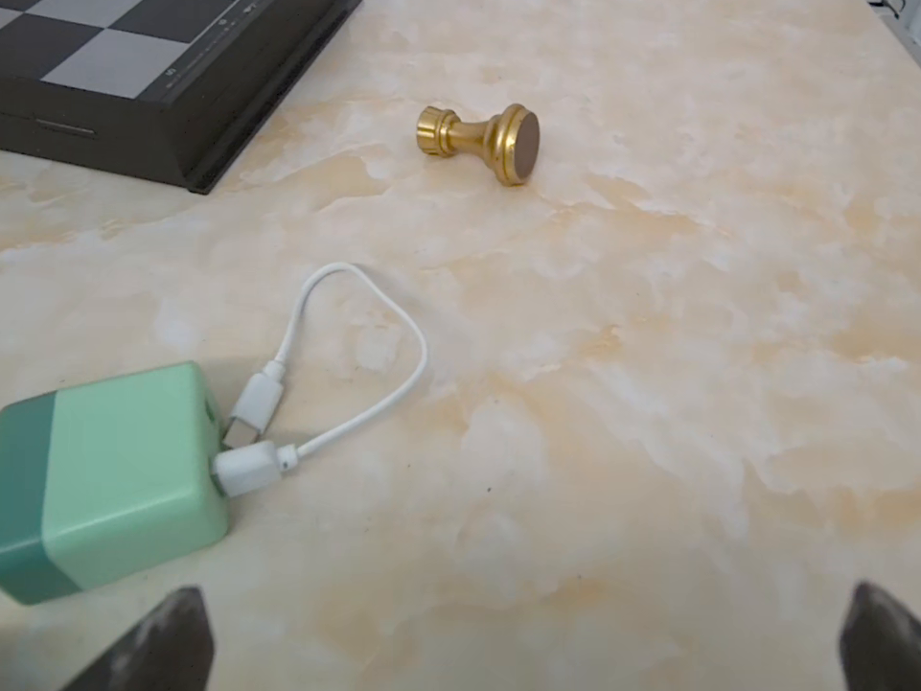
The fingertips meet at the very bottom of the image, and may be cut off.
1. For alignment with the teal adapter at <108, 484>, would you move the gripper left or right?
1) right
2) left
2)
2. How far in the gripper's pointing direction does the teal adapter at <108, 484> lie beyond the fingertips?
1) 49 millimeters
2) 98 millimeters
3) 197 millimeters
1)
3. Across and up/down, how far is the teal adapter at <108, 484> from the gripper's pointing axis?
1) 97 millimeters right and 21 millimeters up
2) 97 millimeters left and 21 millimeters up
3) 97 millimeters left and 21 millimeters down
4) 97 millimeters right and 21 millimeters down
3)
